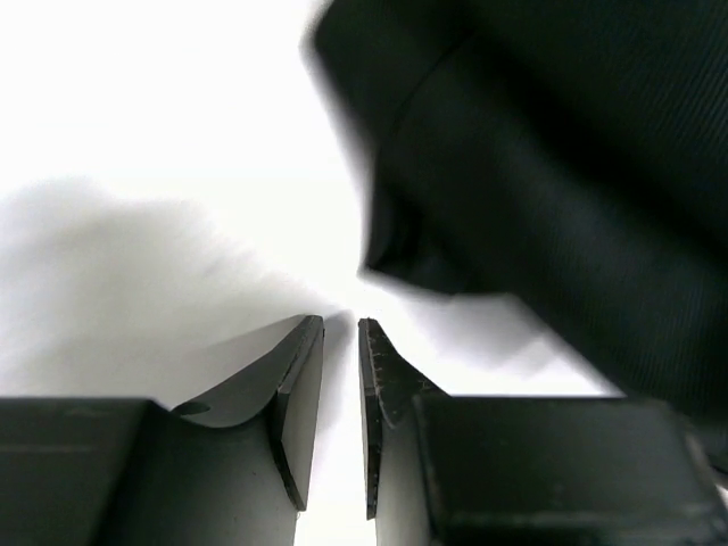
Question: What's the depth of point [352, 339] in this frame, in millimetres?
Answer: 161 mm.

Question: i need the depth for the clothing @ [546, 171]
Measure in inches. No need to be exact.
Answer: 4 in.

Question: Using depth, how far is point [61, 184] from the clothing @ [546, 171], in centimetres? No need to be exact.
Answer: 11 cm.

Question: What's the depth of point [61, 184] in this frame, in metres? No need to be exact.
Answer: 0.10 m.

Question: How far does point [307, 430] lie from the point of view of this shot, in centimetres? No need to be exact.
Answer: 11 cm.

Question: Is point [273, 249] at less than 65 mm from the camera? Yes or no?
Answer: No.

